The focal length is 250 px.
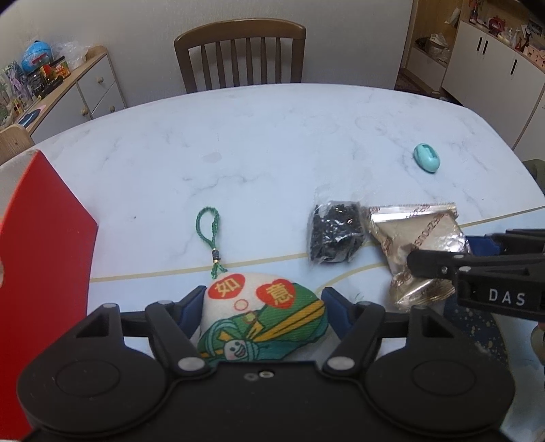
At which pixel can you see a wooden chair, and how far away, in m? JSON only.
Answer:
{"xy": [241, 30], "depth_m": 0.659}

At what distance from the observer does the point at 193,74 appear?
0.757 m

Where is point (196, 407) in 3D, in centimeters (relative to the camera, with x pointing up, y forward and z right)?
(-3.9, 4.5, -1.6)

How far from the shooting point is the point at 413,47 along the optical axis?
1852 mm

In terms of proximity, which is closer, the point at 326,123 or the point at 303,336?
the point at 303,336

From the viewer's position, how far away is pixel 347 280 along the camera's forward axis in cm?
18.8

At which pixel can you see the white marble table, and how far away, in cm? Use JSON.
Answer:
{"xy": [272, 135], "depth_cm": 28.5}

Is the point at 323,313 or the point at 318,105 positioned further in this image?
the point at 318,105

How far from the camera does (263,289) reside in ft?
0.430

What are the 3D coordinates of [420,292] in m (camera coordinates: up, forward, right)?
(-0.043, 0.153, 0.108)

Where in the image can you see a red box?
(41, 258)

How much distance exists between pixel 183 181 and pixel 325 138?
169mm

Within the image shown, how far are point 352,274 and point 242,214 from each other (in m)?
0.107

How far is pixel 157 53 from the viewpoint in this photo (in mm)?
740

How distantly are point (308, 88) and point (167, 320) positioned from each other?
1.276ft

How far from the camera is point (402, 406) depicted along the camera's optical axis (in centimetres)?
4.0

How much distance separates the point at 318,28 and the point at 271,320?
3.573 ft

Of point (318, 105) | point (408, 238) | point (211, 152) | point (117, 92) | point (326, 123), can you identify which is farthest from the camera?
point (117, 92)

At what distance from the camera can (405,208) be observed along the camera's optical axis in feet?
0.624

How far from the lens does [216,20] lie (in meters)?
0.682
